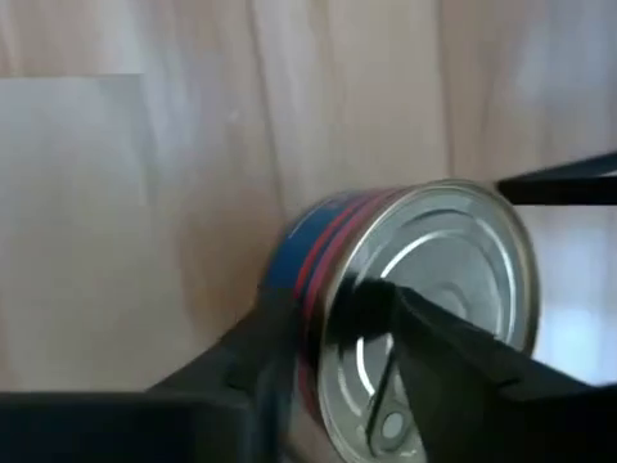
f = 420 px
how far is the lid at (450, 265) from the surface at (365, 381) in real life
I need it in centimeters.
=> Looks like 3.8 cm.
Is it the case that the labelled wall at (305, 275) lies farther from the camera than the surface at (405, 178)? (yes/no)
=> no
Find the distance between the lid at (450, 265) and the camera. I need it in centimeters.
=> That's 11.1 cm.
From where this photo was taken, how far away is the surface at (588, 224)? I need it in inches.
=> 8.1 in.
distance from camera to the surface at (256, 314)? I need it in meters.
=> I'd estimate 0.087 m.
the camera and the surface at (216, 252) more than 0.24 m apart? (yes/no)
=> no
